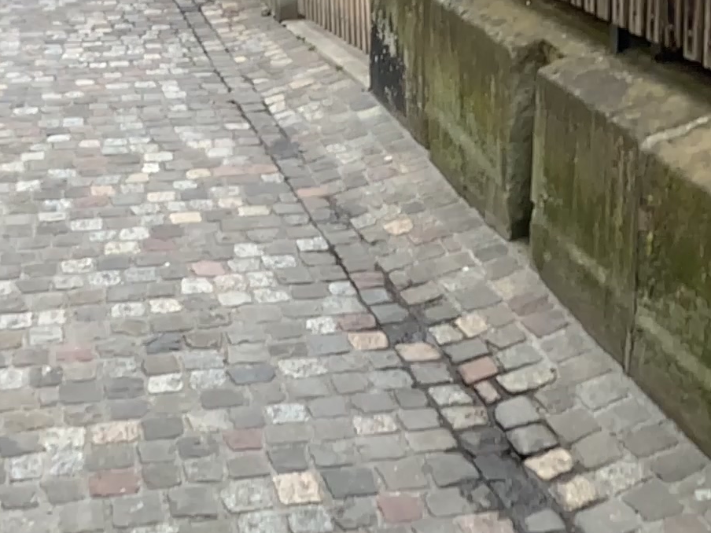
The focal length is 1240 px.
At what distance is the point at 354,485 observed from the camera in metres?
2.54

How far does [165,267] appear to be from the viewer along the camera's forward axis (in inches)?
138

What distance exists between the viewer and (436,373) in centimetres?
295

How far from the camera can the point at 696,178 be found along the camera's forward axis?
2.45 m

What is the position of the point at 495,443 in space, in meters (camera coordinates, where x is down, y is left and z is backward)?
(0.37, -0.29, -2.67)

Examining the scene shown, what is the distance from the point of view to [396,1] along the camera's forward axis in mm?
4408

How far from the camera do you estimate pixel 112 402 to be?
2802mm

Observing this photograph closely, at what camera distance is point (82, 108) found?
15.9ft

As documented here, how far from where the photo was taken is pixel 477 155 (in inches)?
146

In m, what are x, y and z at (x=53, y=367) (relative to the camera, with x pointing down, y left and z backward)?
(0.24, 0.72, -2.95)

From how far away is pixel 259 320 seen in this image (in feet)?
10.5

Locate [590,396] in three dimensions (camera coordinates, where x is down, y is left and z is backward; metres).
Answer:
(0.28, -0.50, -2.79)
